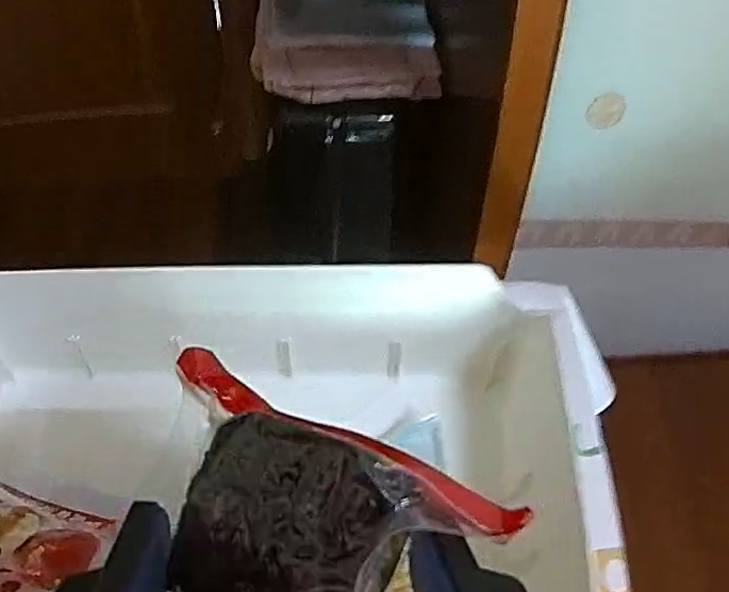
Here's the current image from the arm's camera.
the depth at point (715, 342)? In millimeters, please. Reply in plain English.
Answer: 1180 mm, roughly.
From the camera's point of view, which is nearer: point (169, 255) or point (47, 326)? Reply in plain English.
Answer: Point (47, 326) is nearer.
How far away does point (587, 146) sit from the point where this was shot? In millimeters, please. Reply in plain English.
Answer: Around 786 mm.
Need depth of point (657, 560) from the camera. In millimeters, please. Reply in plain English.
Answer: Approximately 958 mm.
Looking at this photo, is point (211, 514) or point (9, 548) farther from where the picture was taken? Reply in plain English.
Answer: Looks like point (9, 548).
